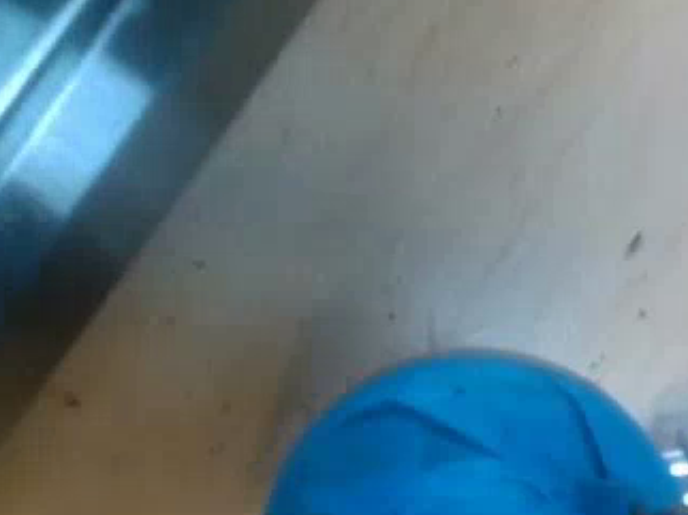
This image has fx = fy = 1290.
<question>Which is closer: pixel (216, 174), pixel (43, 133)? Answer in JSON.</question>
<answer>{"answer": "pixel (43, 133)"}</answer>
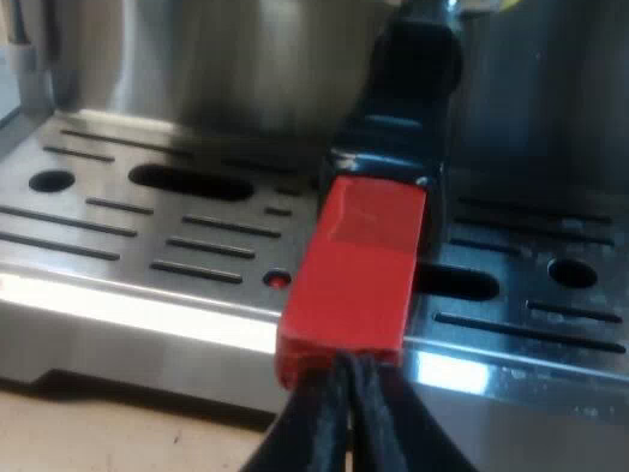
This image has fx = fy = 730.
<question>Which is closer: the slotted metal drip tray @ (132, 204), the dark handle @ (402, 96)? Answer in JSON.</question>
<answer>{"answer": "dark handle"}</answer>
